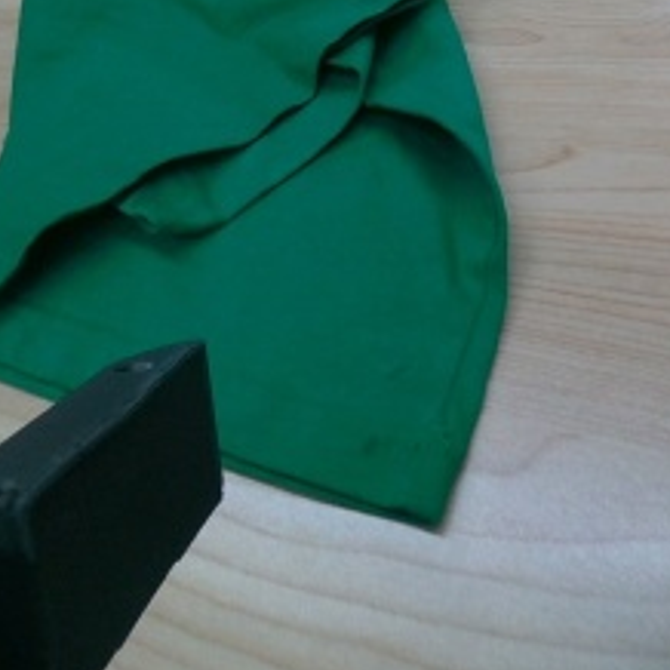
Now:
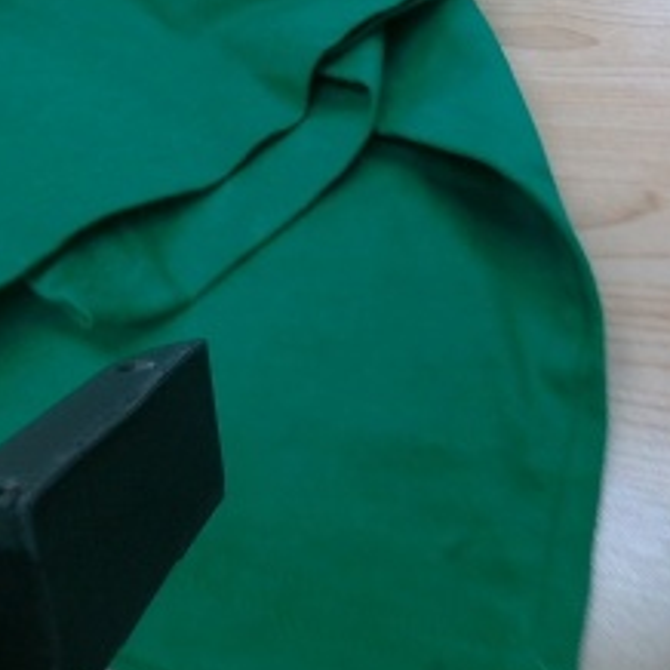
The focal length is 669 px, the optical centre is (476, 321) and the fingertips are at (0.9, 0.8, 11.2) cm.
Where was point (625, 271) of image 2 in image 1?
[539, 201]
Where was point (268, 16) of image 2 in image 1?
[291, 23]
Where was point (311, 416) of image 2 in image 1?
[304, 294]
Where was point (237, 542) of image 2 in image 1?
[246, 370]
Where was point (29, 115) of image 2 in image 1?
[117, 95]
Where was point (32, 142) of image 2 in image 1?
[119, 114]
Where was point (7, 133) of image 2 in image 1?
[102, 108]
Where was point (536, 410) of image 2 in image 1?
[458, 288]
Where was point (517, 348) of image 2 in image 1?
[452, 250]
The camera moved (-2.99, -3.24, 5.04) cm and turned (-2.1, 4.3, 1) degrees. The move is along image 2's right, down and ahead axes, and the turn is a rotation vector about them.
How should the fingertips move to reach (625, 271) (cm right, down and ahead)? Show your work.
Same point in image 1: (539, 201)
Lens distortion: small
With the camera's turn undone = (539, 201) rotated by (2.1, -4.3, -1) degrees = (487, 175)
Parallax in x = 487 - 625 = -138 px
Pixels from centre = 487 - 476 = 11 px
Depth = (focal length * move right - pixels from centre * move ahead) / parallax = (669 * (-2.99) - 11 * 5.04) / (-138) = (-2000.31 - 55.44) / (-138) = -2055.75 / (-138) = 14.9 cm
Right of the camera = (x - centre x) * depth / focal length = (625 - 476) * 14.9 / 669 = 3.3 cm
Down from the camera = (y - centre y) * depth / focal length = (271 - 321) * 14.9 / 669 = -1.1 cm
From the fingertips = (right, down, depth) - fingertips = (3.3, -1.1, 14.9) - (0.9, 0.8, 11.2) = (2.4, -1.9, 3.7) cm
Between the fingers? no
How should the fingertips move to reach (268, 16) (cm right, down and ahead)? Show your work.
Same point in image 1: (291, 23)
Lens distortion: small
With the camera's turn undone = (291, 23) rotated by (2.1, -4.3, -1) degrees = (226, -11)
Parallax in x = 226 - 268 = -42 px
Pixels from centre = 226 - 476 = -250 px
Depth = (focal length * move right - pixels from centre * move ahead) / parallax = (669 * (-2.99) - (-250) * 5.04) / (-42) = (-2000.31 - (-1260)) / (-42) = -740.31 / (-42) = 17.6 cm
Right of the camera = (x - centre x) * depth / focal length = (268 - 476) * 17.6 / 669 = -5.5 cm
Down from the camera = (y - centre y) * depth / focal length = (16 - 321) * 17.6 / 669 = -8.0 cm
From the fingertips = (right, down, depth) - fingertips = (-5.5, -8.0, 17.6) - (0.9, 0.8, 11.2) = (-6.4, -8.8, 6.4) cm
Between the fingers? no
